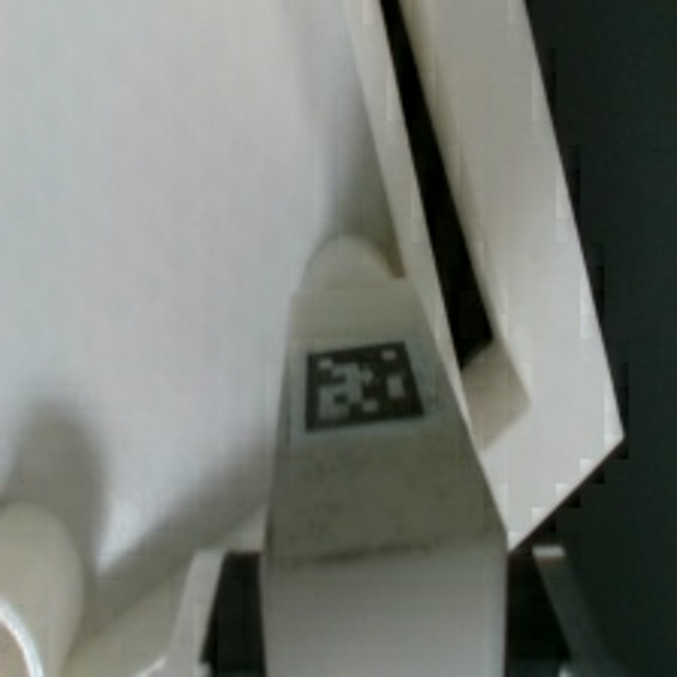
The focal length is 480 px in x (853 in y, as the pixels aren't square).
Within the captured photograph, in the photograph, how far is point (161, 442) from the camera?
14.8cm

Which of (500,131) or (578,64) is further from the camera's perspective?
(578,64)

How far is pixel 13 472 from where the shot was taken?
0.149m

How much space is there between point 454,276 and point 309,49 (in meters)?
0.056

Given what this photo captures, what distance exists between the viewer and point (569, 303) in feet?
0.406

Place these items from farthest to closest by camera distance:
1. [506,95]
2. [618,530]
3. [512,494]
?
1. [618,530]
2. [512,494]
3. [506,95]

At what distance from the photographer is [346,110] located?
13.7 centimetres

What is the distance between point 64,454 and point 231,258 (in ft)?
0.204

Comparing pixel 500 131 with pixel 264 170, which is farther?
pixel 264 170

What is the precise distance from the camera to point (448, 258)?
0.142 m

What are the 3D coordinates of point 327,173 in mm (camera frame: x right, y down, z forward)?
(-4, -26, 137)

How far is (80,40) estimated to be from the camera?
130 mm

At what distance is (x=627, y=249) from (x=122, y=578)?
16.5cm

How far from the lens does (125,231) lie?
14.0 cm

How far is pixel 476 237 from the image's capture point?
0.121 metres

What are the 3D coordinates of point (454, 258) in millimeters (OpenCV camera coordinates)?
(33, -13, 141)

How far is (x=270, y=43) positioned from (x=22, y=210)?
0.250 ft

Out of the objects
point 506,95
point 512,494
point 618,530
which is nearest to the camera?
point 506,95

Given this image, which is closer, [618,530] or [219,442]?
[219,442]

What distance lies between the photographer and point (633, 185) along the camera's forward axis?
0.485 feet

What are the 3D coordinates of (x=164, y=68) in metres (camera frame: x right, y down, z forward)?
(-0.049, -0.041, 0.132)

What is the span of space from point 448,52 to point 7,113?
4.70 inches

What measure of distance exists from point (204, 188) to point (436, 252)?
0.226 ft
